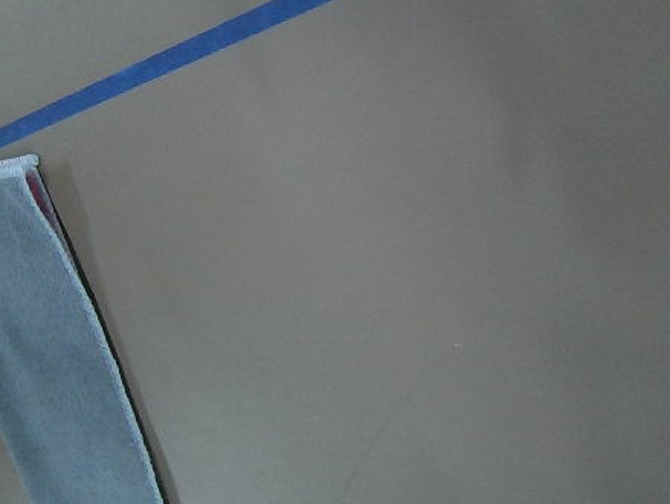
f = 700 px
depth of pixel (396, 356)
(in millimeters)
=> Roughly 336 millimeters.
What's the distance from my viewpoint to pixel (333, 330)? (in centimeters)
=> Maybe 34.6 centimeters.
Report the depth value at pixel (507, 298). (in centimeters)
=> Somewhere near 30.0 centimeters.
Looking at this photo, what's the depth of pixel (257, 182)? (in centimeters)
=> 33.1 centimeters or so.
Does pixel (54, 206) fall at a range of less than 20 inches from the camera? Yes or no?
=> Yes
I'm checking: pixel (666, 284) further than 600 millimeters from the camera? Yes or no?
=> No
